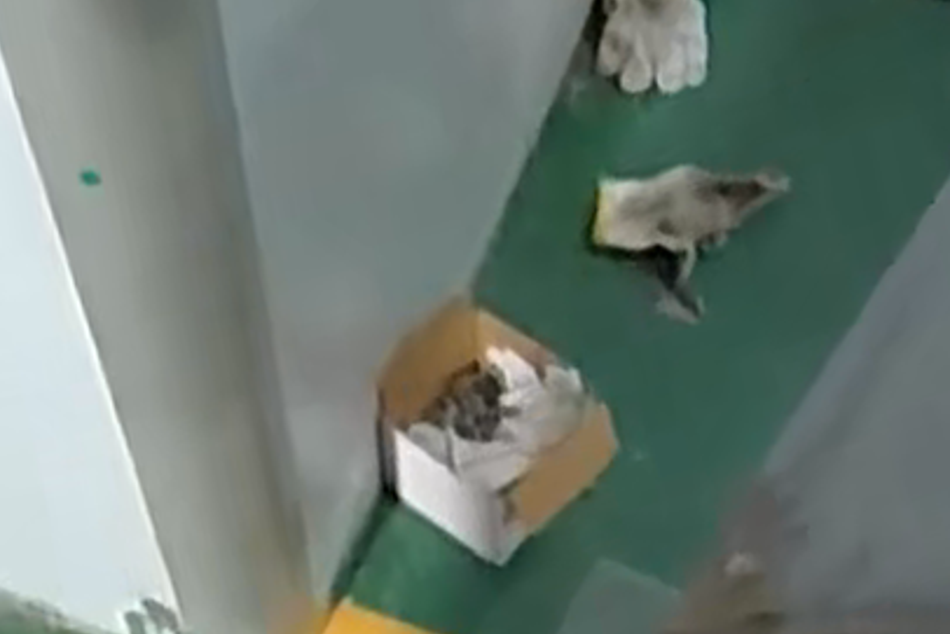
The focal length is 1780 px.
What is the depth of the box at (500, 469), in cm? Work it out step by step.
Edges: (394, 349), (580, 496)
Real span ≈ 19.5 cm
Span in pixels = √((580 - 394)² + (496 - 349)²) = 237 px
Distance from the camera = focal length × real span / span in pixels = 1780 × 19.5 / 237 = 146.5 cm
